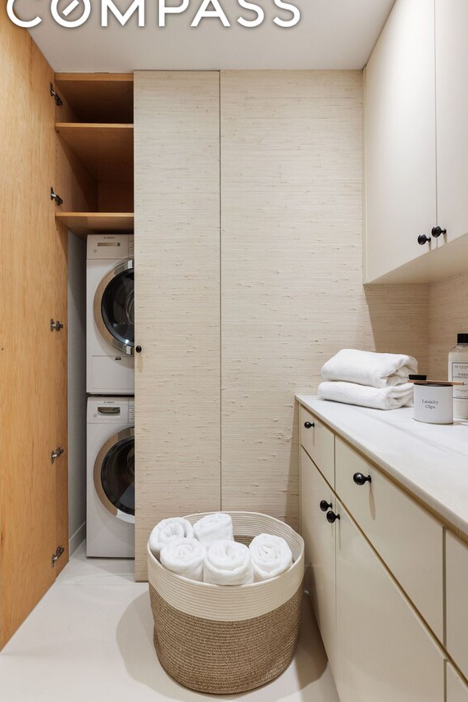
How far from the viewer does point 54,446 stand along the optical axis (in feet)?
6.61

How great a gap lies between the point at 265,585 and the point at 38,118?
7.04 ft

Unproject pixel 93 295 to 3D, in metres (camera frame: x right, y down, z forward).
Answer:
(-0.77, -0.31, 2.21)

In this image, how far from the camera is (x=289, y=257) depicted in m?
1.98

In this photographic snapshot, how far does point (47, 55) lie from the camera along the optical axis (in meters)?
1.87

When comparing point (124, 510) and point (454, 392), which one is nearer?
point (454, 392)

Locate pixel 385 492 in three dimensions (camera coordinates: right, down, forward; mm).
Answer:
(318, 297, 854)

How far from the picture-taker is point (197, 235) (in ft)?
6.47

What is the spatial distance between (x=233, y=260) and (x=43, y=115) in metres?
1.11

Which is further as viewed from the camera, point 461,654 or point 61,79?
point 61,79

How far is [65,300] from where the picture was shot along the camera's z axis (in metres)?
2.17

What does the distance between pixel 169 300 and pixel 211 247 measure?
12.9 inches

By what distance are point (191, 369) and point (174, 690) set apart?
122cm

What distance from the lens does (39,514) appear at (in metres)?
1.83

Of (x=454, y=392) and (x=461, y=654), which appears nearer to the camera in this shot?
(x=461, y=654)

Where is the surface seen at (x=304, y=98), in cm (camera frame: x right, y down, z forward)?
(34, -123, 196)

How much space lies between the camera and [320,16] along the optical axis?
163 centimetres

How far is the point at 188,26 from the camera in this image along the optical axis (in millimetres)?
1673

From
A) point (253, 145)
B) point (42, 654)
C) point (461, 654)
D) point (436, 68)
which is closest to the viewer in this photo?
point (461, 654)

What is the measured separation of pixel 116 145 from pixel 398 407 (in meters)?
2.01

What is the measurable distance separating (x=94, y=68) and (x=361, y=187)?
143 cm

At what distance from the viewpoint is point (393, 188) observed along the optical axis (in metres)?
1.59

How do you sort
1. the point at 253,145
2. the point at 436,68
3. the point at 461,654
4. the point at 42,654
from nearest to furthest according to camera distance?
the point at 461,654
the point at 436,68
the point at 42,654
the point at 253,145
